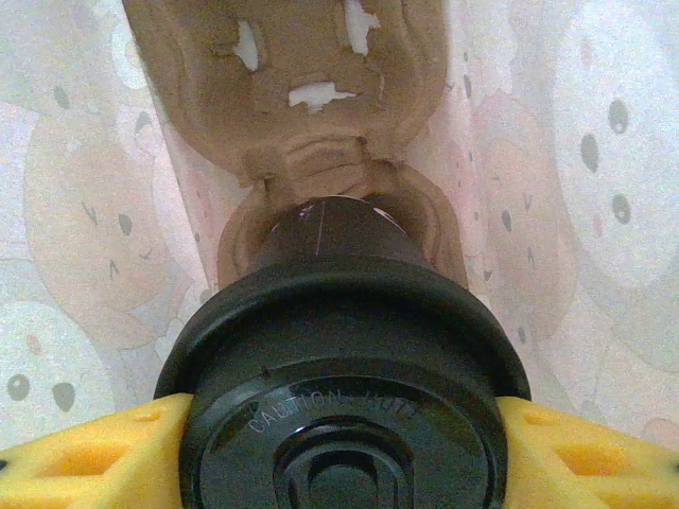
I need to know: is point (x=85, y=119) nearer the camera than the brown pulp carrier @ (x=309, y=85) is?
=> yep
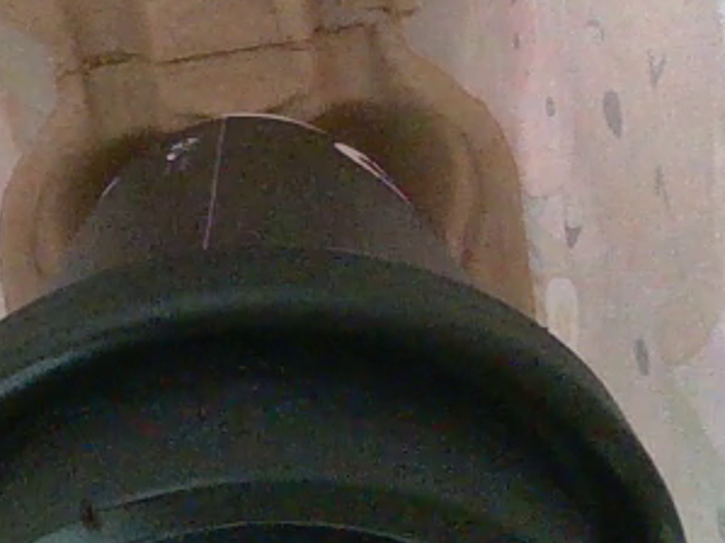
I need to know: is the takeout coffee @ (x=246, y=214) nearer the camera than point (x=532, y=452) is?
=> nope
